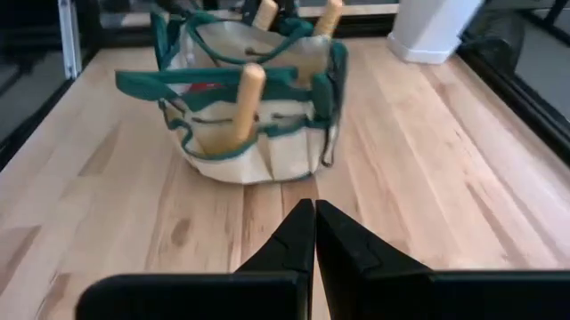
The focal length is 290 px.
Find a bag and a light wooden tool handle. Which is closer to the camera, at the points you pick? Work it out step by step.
Bag: pixel (205, 44), depth ≈ 30.8 cm
Light wooden tool handle: pixel (252, 81), depth ≈ 21.6 cm
Comparison: 21.6 < 30.8
Answer: light wooden tool handle
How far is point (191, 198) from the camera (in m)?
0.34
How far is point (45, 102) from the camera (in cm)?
46.9
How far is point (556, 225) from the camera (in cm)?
30.7
